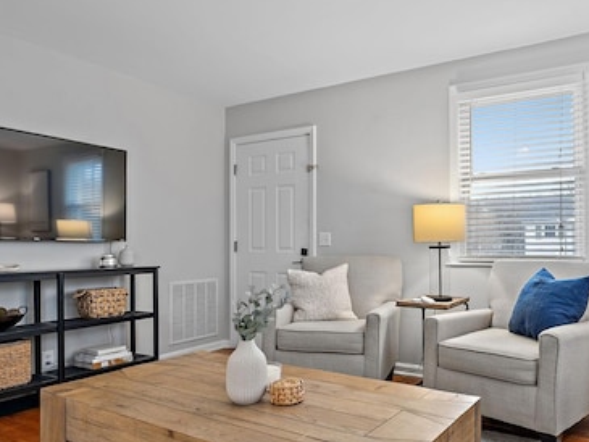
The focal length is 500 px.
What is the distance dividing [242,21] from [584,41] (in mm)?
2160

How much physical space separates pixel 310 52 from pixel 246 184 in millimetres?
1628

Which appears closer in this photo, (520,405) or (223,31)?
(520,405)

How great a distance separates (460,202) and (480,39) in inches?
43.1

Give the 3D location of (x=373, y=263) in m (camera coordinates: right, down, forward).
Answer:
(0.60, 0.32, 3.69)

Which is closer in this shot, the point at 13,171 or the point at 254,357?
the point at 254,357

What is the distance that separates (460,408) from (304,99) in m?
3.46

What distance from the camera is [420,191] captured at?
375 centimetres

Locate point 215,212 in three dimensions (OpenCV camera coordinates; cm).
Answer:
(-72, -7, 499)

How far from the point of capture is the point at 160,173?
4.54 metres

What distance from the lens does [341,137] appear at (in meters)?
4.25

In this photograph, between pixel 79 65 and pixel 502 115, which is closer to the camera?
pixel 502 115

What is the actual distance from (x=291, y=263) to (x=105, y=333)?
1543 mm

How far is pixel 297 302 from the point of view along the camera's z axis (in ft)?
11.6

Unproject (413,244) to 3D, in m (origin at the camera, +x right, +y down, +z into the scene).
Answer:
(0.92, 0.18, 3.75)

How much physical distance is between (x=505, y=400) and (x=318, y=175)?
262cm

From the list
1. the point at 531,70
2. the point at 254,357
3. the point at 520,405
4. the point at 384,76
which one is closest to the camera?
the point at 254,357

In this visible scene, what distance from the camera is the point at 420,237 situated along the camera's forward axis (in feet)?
10.7

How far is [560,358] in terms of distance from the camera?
6.80 feet

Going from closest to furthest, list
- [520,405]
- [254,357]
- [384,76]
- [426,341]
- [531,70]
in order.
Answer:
[254,357]
[520,405]
[426,341]
[531,70]
[384,76]

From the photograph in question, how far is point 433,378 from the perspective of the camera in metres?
2.54

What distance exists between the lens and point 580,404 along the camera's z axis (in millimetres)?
2165

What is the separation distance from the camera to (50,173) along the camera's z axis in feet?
12.2
